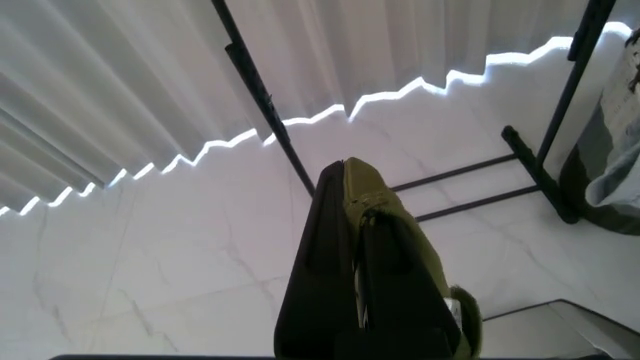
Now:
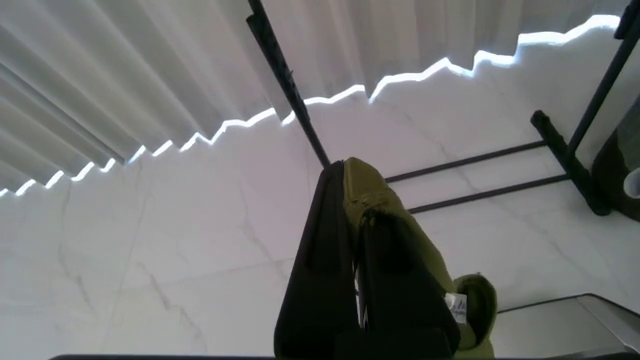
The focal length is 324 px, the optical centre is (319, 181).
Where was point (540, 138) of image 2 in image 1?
[511, 151]
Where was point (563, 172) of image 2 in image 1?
[533, 183]
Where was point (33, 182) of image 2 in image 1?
[7, 209]
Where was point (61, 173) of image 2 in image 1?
[37, 199]
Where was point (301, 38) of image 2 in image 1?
[281, 61]
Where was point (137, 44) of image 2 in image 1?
[117, 69]
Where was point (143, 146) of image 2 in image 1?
[124, 169]
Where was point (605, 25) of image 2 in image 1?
[563, 46]
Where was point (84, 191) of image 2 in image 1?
[61, 216]
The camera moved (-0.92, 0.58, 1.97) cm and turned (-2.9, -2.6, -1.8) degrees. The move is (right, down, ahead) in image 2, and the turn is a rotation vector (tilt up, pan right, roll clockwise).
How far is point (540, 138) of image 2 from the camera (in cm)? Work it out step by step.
In image 1: (511, 151)
Lens distortion: small
Corrected for the turn = (511, 151) rotated by (2.9, 2.6, 1.8) degrees = (534, 140)
Parallax in x = 534 - 540 = -6 px, too small to triangulate
Depth by eye: about 110.3 cm
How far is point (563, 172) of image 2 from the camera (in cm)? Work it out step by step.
In image 1: (533, 183)
Lens distortion: small
Corrected for the turn = (533, 183) rotated by (2.9, 2.6, 1.8) degrees = (555, 174)
Parallax in x = 555 - 563 = -8 px, too small to triangulate
Depth by eye: about 101.2 cm
